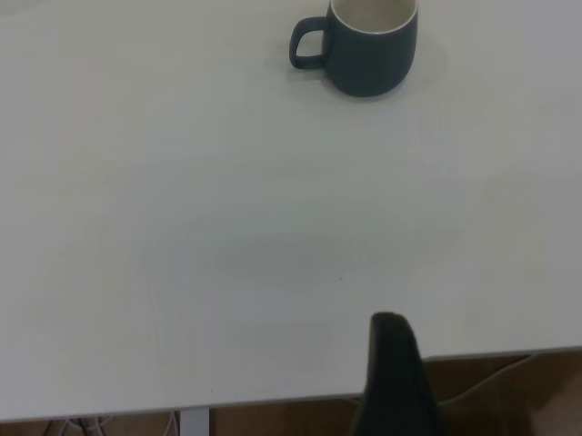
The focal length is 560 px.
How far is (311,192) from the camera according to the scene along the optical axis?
0.53m

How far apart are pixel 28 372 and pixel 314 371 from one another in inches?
9.20

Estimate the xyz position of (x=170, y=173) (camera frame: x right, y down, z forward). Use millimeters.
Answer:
(-123, -50, 540)

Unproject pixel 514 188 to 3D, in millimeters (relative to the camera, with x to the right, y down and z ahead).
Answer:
(204, -34, 527)

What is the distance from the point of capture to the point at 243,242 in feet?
1.66

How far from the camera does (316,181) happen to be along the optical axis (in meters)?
0.53

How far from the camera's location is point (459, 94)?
1.889 ft

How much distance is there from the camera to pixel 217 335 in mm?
471

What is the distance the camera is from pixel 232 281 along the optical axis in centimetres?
49.1

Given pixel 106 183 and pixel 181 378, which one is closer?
pixel 181 378

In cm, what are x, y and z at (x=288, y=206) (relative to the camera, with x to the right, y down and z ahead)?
(-0.8, -1.7, 52.2)

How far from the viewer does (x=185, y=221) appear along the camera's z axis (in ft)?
1.70

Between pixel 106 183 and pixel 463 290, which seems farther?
pixel 106 183

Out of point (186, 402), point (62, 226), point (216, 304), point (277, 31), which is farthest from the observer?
point (277, 31)

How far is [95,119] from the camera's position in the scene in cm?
56.8

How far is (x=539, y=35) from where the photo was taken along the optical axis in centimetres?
60.8

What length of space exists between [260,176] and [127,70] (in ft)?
0.64

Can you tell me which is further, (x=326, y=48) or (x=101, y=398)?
(x=326, y=48)

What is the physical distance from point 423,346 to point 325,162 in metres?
0.20

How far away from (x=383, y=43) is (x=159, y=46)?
251 millimetres

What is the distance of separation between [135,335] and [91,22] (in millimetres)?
366

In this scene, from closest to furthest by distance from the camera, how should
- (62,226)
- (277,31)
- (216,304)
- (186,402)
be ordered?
(186,402)
(216,304)
(62,226)
(277,31)

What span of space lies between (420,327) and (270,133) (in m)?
0.24
